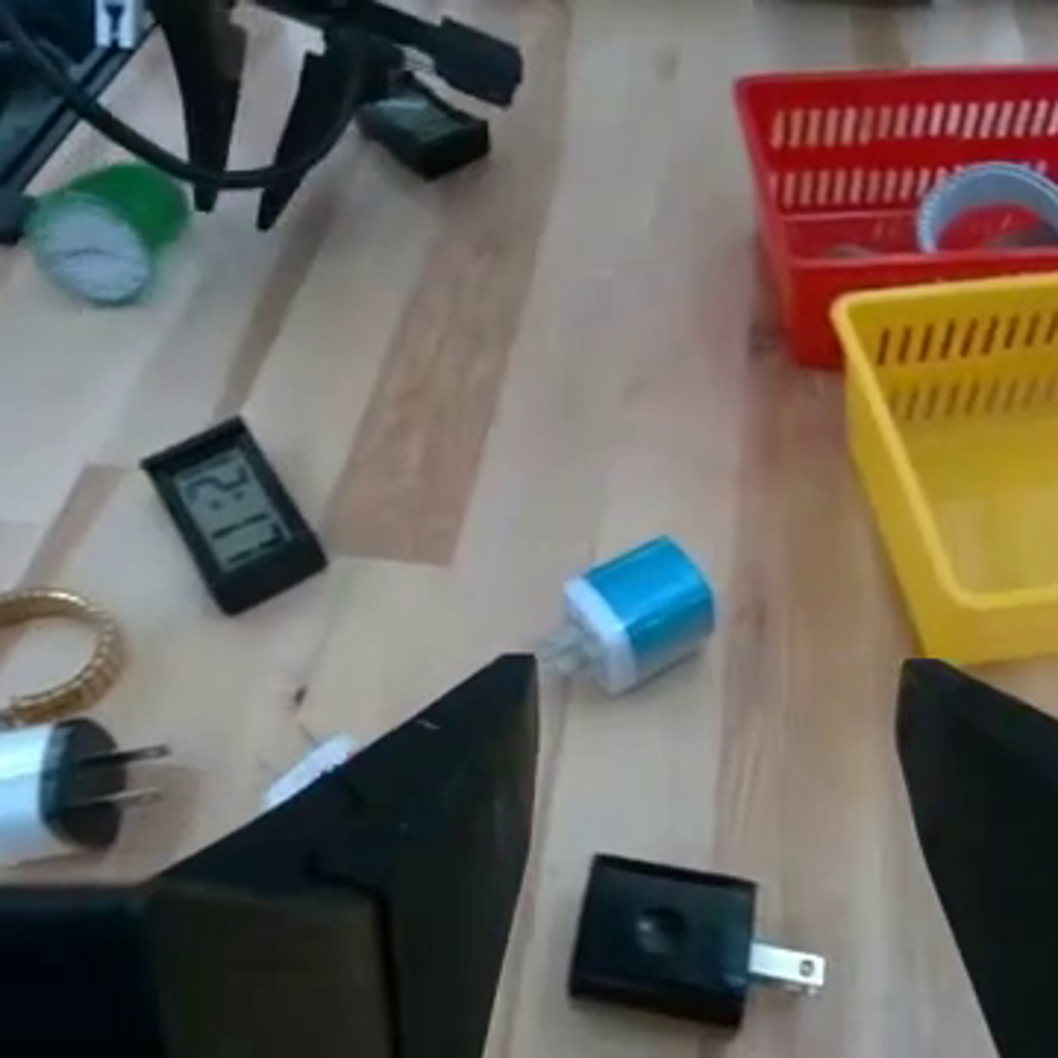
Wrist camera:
If the blue-and-white charger were slid to the white plug, which way would it move in the image, down or up? down
Is the blue-and-white charger too wide relative to a 3 cm gripper opening? yes
Given that the white plug won't move, must the black plug block at 674,941 go left or right to reach it? left
Pick the white plug as your reference: is the blue-and-white charger to the left or to the right in the frame? right
For reaching the black plug block at 674,941, does the blue-and-white charger go up or down in the picture? down
